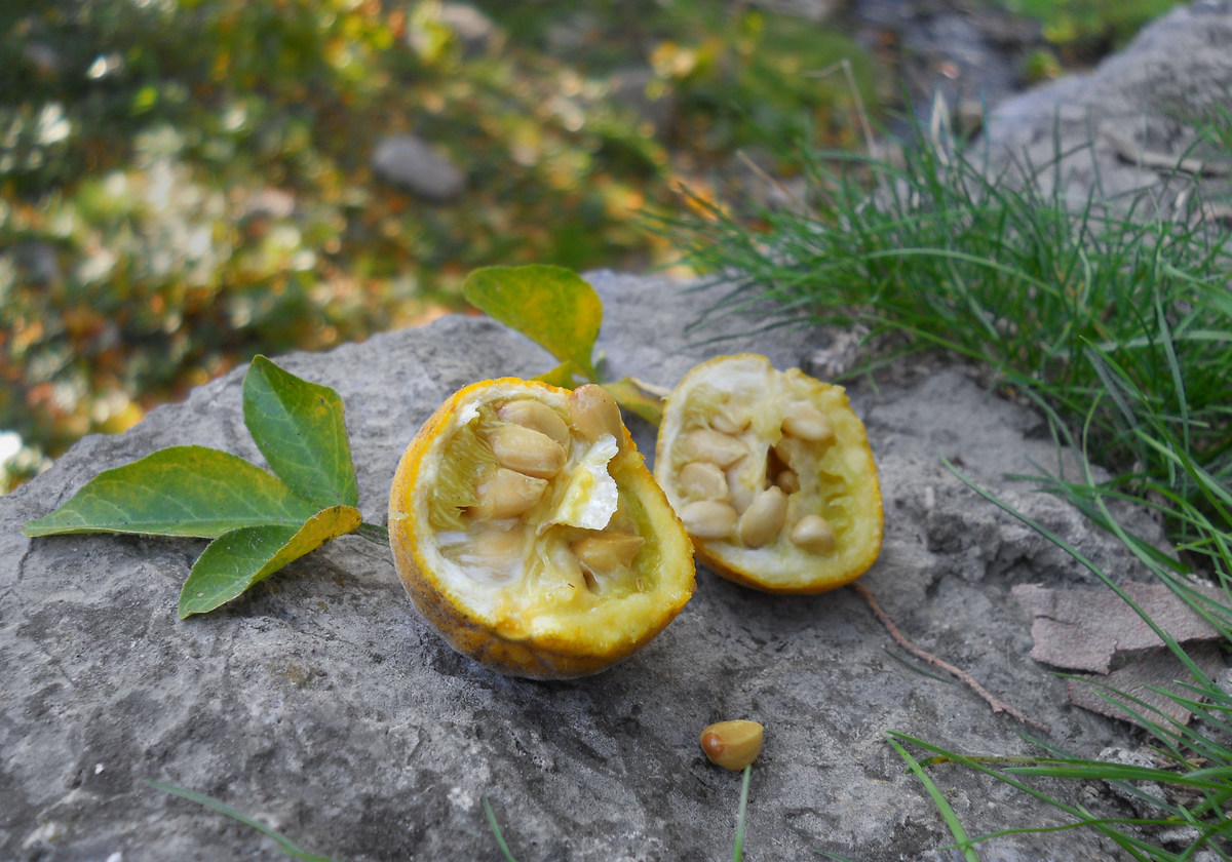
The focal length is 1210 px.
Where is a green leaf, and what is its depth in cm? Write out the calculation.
Pixel: (178, 498)
Edges: (23, 527), (318, 507)
Span in pixels = sqrt((318 - 23)^2 + (527 - 507)^2) = 296 px
Actual span ≈ 3.8 cm
Distance = focal length * actual span / span in pixels = 1210 * 3.8 / 296 = 15.5 cm
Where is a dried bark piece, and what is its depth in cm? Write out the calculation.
Pixel: (1107, 623)
Edges: (1033, 626), (1218, 630)
Span in pixels = sqrt((1218 - 1033)^2 + (630 - 626)^2) = 185 px
Actual span ≈ 2.7 cm
Distance = focal length * actual span / span in pixels = 1210 * 2.7 / 185 = 17.7 cm
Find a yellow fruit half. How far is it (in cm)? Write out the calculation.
Pixel: (537, 531)
Edges: (433, 415), (639, 647)
Span in pixels = sqrt((639 - 433)^2 + (647 - 415)^2) = 310 px
Actual span ≈ 3.8 cm
Distance = focal length * actual span / span in pixels = 1210 * 3.8 / 310 = 14.8 cm
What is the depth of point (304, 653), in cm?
14.7
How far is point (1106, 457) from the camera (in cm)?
20.5
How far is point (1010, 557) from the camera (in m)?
0.188
